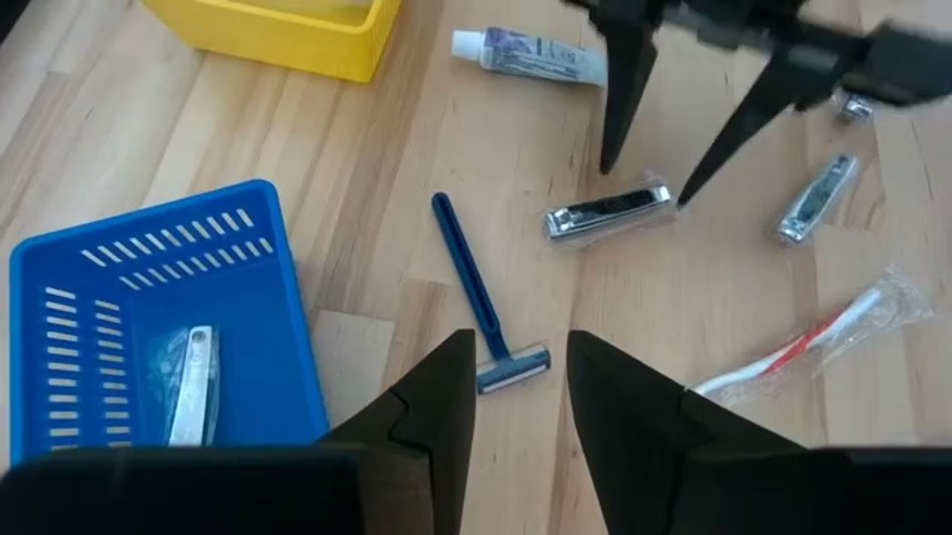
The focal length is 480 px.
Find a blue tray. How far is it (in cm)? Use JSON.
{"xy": [156, 335], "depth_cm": 24.8}
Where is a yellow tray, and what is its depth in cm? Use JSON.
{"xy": [275, 30], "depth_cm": 27.4}
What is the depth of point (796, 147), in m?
0.304
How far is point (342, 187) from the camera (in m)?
0.283
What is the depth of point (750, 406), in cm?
24.6
